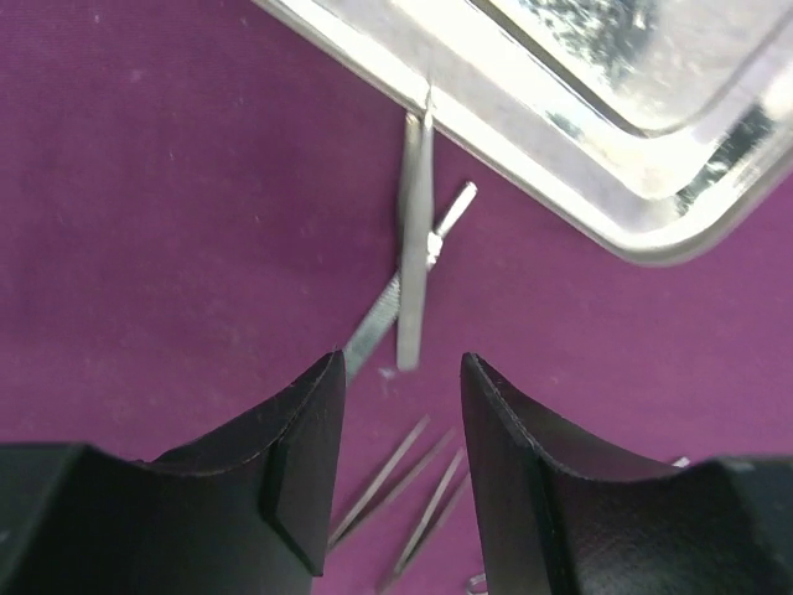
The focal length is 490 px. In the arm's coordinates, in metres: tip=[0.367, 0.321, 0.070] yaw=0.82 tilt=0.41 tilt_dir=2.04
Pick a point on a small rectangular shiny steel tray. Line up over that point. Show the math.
Small rectangular shiny steel tray: pixel (639, 114)
Spot straight below the gripper: (383, 289)
Offset right in the picture ≈ 0.093 m
Offset up in the picture ≈ 0.065 m
Picture right, in the arm's axes = (cos(yaw), sin(yaw)) = (cos(0.82), sin(0.82)) = (0.682, 0.731)
Picture up, in the arm's axes = (-sin(yaw), cos(yaw)) = (-0.731, 0.682)
Move = offset right × picture right + offset up × picture up = 0.093 × (0.682, 0.731) + 0.065 × (-0.731, 0.682) = (0.016, 0.112) m
Goal = tip + move = (0.367, 0.321) + (0.016, 0.112) = (0.383, 0.433) m
Length of the move = √(0.016² + 0.112²) = 0.113 m
Lined up to begin with (within 0.02 m)? 0.113 ≥ 0.02, so no
